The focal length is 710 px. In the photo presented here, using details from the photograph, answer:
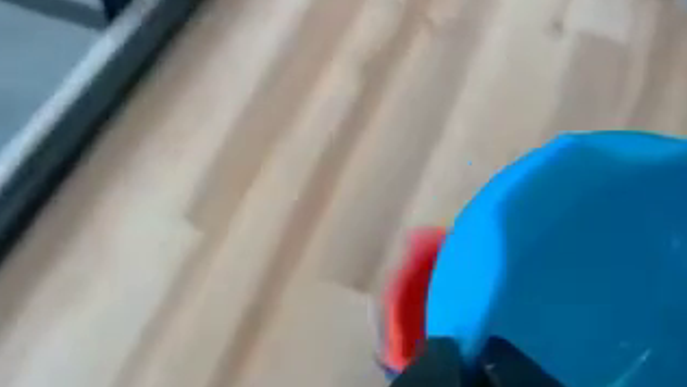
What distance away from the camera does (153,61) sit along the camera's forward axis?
46.5 centimetres

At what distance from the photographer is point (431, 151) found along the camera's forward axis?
423 millimetres

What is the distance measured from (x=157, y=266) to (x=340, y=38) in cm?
20.0

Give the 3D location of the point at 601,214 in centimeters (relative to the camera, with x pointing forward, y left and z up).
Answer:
(12.0, -4.5, -0.4)

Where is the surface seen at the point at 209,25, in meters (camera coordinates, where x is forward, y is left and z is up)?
(0.490, 0.088, 0.111)

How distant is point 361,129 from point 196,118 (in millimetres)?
100

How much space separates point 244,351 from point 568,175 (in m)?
0.261

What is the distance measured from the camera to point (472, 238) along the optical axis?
114 millimetres

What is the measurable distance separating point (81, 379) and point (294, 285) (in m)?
0.111

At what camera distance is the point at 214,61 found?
0.469m

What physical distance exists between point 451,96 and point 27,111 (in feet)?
4.675

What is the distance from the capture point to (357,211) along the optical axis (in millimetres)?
398

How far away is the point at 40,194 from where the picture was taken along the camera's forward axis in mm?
399

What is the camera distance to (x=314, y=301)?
1.194 ft

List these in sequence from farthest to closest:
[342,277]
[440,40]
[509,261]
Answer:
[440,40] → [342,277] → [509,261]

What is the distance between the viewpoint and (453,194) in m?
0.403

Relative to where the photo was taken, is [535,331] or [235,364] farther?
[235,364]

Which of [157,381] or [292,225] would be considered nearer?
[157,381]

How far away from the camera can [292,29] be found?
488 millimetres

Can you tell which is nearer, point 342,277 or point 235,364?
point 235,364

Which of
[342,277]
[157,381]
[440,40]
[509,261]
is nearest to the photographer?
[509,261]

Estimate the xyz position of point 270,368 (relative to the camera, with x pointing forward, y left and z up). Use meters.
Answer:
(0.343, 0.035, -0.086)

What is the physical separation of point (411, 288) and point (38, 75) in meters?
1.616
